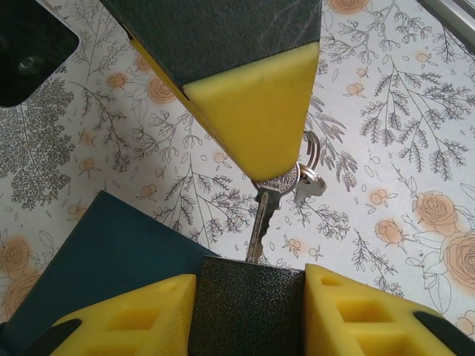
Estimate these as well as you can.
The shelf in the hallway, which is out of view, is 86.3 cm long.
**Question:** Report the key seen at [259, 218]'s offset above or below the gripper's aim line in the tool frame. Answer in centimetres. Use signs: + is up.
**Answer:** +1.4

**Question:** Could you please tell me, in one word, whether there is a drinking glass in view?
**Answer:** No

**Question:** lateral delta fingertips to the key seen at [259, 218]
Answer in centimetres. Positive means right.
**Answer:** +0.5

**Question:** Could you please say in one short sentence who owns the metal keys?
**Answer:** I'm sorry, but I can't tell from the photo who owns them.

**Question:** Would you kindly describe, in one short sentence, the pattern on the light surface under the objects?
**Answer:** It has a print of peach-coloured flowers and dark leafy sprigs.

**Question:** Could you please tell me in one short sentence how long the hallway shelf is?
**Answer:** The hallway shelf is 86.3 cm long.

